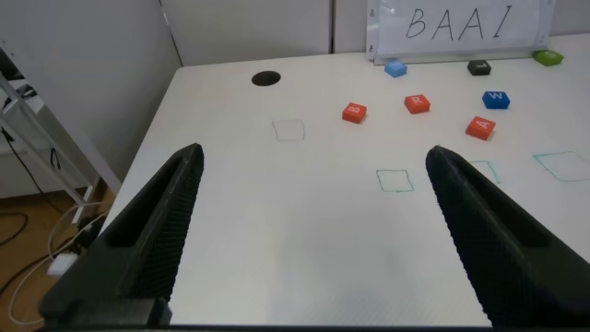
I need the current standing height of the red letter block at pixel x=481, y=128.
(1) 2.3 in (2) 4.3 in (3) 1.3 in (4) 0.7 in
4
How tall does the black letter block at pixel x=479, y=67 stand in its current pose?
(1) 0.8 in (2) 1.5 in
1
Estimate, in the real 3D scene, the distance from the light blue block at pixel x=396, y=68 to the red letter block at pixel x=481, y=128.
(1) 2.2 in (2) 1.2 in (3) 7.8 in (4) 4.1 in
3
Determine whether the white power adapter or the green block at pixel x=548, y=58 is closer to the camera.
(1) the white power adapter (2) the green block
2
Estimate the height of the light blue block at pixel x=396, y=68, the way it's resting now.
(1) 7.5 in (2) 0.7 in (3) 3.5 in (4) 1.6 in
2
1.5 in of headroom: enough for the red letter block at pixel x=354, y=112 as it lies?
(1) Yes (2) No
1
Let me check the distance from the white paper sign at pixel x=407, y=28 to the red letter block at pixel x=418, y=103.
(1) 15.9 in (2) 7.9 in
2
